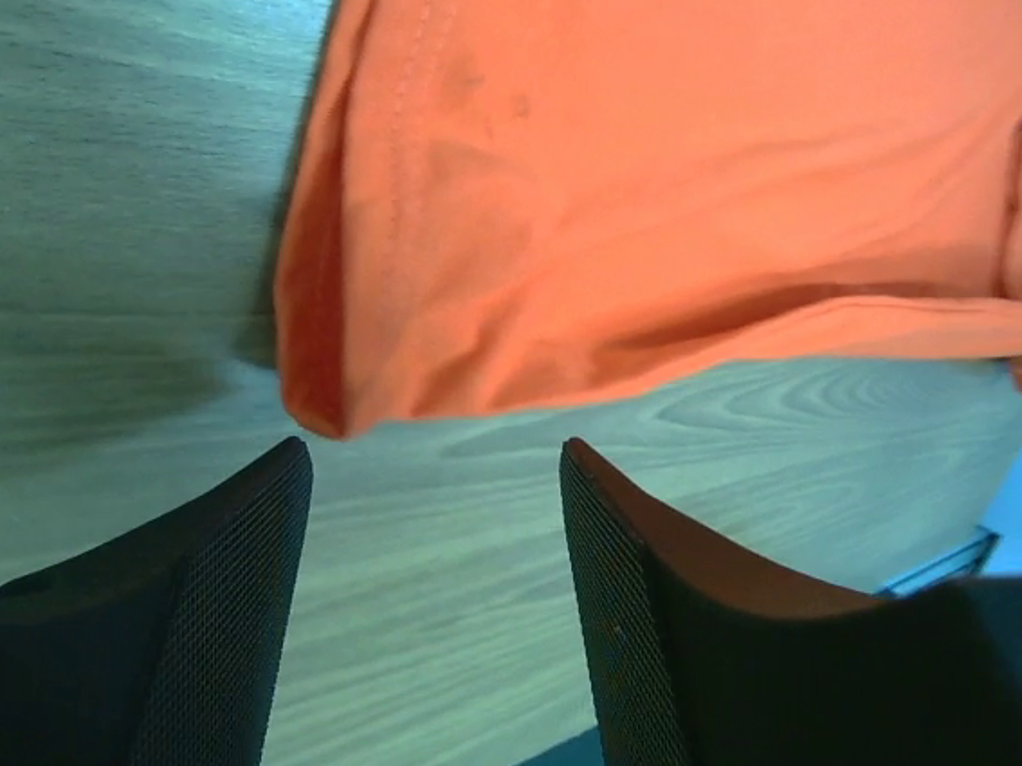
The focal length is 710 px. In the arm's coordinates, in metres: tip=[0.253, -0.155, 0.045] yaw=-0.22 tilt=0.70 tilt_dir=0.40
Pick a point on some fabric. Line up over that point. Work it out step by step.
Fabric: pixel (619, 157)
Where the gripper would land: (376, 392)
Gap right in the image ~ 0.085 m
Gap up in the image ~ 0.042 m
Image right, in the arm's axes = (cos(yaw), sin(yaw)) = (cos(-0.22), sin(-0.22)) = (0.976, -0.218)
Image up, in the arm's axes = (-sin(yaw), cos(yaw)) = (0.218, 0.976)
Move = gap right * image right + gap up * image up = 0.085 * (0.976, -0.218) + 0.042 * (0.218, 0.976) = (0.092, 0.022) m
Target = tip + move = (0.253, -0.155) + (0.092, 0.022) = (0.345, -0.133) m
Length of the move = sqrt(0.092**2 + 0.022**2) = 0.095 m
Lined up already (within 0.02 m)? 0.095 >= 0.02, so no
